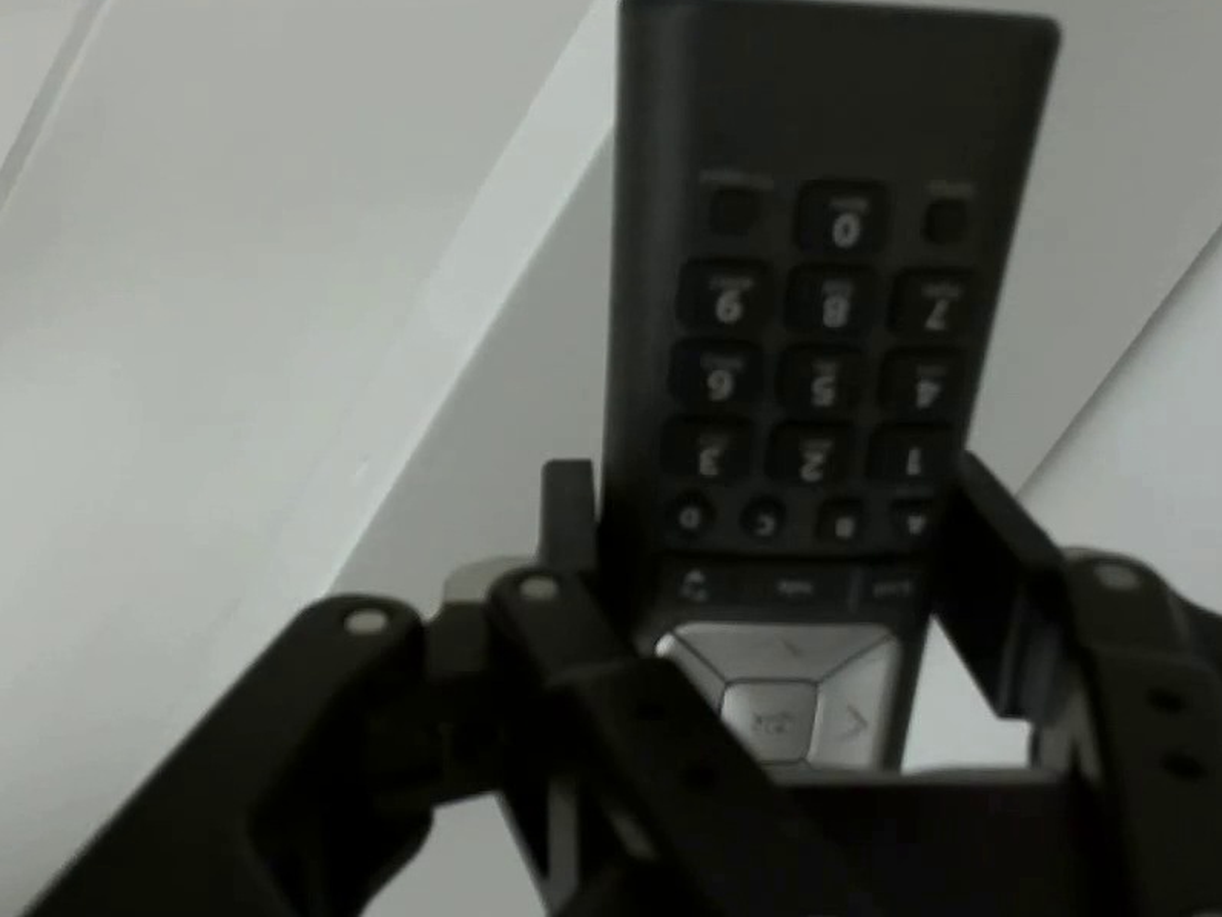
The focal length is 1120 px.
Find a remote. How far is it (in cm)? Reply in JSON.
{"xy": [829, 120], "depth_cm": 12.4}
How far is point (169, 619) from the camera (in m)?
0.587
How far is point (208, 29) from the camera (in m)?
0.439
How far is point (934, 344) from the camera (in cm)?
13.4
